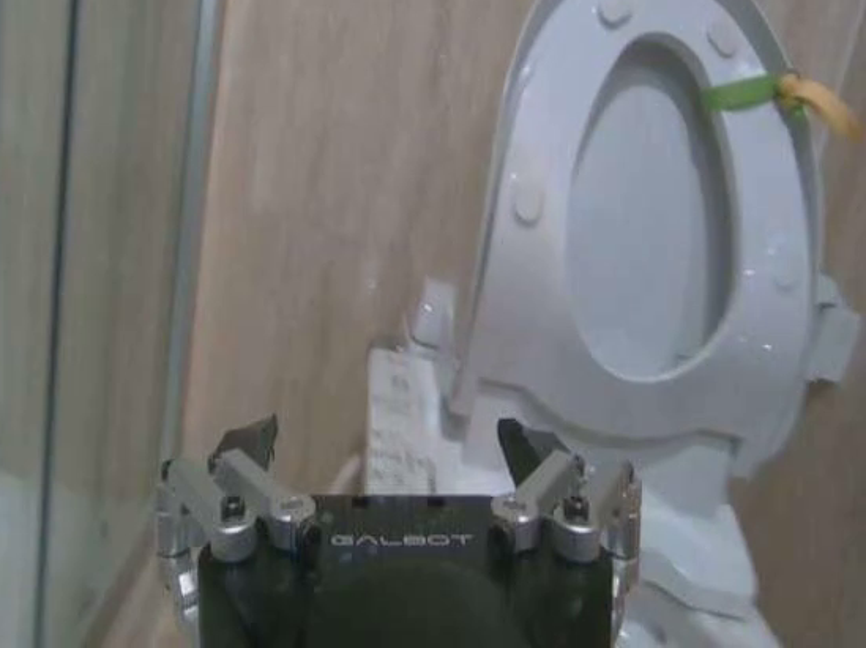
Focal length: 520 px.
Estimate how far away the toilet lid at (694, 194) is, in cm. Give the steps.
Actual size ≈ 37.7 cm
Opposite edges: (493, 165), (817, 213)
Size in pixels = sqrt((817 - 493)^2 + (213 - 165)^2) = 328 px
Depth = focal length * actual size / size in pixels = 520 * 37.7 / 328 = 59.8 cm
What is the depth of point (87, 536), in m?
0.640
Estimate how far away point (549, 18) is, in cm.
60.6
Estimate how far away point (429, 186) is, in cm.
91.7
